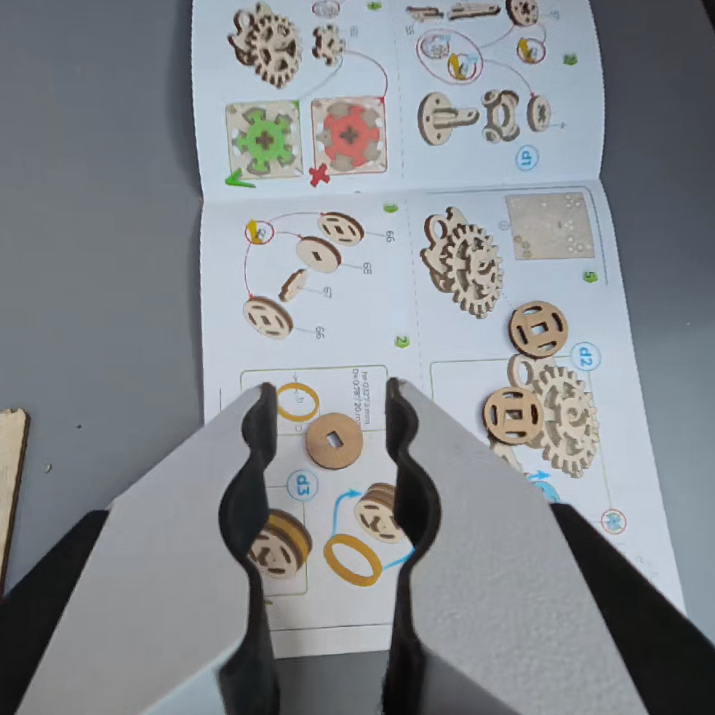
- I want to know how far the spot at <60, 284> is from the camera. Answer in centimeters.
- about 20 centimeters
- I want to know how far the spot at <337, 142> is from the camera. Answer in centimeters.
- about 22 centimeters
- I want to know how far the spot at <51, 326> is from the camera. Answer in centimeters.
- about 20 centimeters
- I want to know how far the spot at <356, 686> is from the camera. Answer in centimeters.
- about 16 centimeters
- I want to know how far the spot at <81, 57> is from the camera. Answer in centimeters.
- about 24 centimeters
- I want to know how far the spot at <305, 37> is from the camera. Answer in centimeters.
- about 22 centimeters
